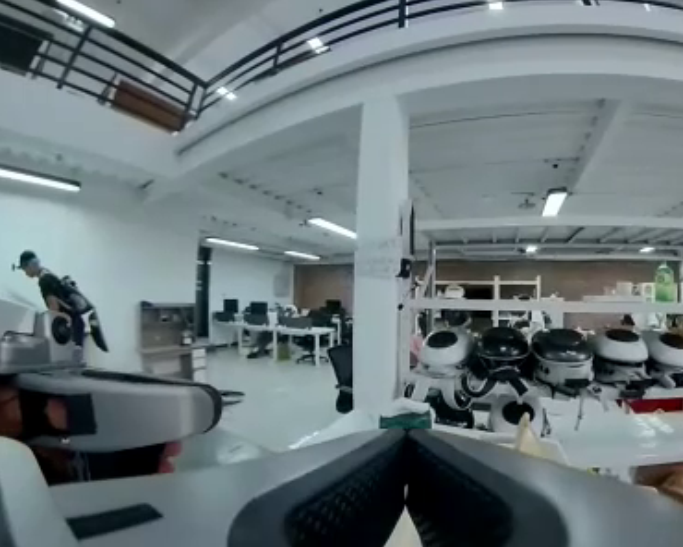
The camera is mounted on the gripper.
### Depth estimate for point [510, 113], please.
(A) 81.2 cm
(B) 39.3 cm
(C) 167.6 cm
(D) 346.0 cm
C

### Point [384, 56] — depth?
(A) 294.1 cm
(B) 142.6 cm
B

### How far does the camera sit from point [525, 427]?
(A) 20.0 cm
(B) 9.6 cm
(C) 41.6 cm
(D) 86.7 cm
C

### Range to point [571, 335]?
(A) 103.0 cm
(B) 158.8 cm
A

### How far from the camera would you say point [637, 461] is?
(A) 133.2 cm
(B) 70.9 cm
B

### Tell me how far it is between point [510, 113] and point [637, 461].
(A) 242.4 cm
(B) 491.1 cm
A

